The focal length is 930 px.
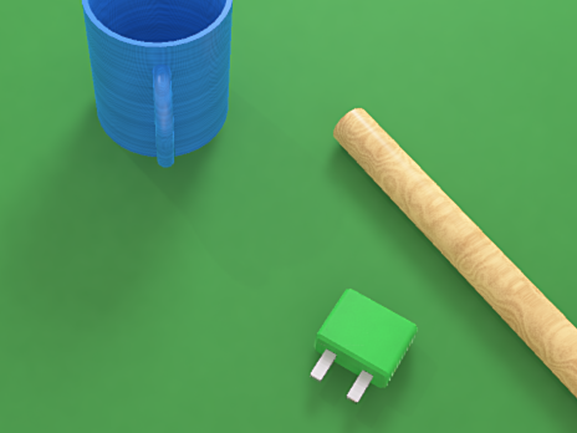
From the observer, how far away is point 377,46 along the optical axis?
63.9 centimetres

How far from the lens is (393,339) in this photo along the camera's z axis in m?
0.497

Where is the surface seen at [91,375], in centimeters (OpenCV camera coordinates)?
(-10.5, 8.4, 49.1)

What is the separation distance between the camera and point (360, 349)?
49.2 centimetres

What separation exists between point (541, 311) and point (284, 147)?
0.606 ft

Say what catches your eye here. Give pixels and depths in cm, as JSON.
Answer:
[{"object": "mug", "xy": [159, 10], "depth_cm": 58.1}, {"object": "charger", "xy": [362, 341], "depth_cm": 49.5}]

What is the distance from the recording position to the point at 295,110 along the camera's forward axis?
60.3 cm

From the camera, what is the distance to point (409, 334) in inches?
19.68

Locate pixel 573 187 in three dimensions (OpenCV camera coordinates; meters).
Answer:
(0.176, -0.018, 0.587)

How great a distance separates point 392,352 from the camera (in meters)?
0.493

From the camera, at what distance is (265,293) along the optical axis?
1.731 ft

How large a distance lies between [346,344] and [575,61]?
0.928 ft

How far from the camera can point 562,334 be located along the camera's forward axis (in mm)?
500
